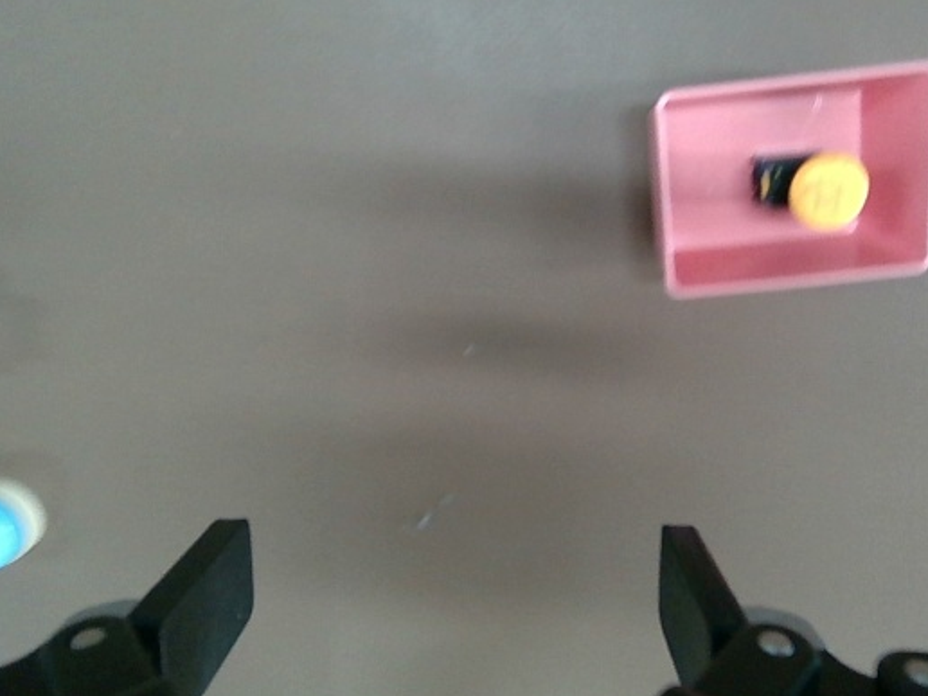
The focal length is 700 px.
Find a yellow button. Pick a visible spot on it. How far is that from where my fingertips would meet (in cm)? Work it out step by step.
Where the fingertips would meet: pixel (462, 542), depth ~ 16.4 cm
Yellow button: pixel (829, 186), depth ~ 35.8 cm
Ahead = object depth - fingertip depth = 35.8 - 16.4 = 19.4 cm
Right of the fingertips ~ 17.7 cm
Down from the fingertips ~ -11.3 cm
Distance = sqrt(ahead**2 + right**2 + down**2) = sqrt(19.4**2 + 17.7**2 + (-11.3)**2) = 28.6 cm
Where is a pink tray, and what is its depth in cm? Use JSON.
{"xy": [725, 245], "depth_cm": 44.3}
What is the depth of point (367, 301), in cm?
46.0
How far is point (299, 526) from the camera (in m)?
0.502
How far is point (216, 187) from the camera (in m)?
0.442
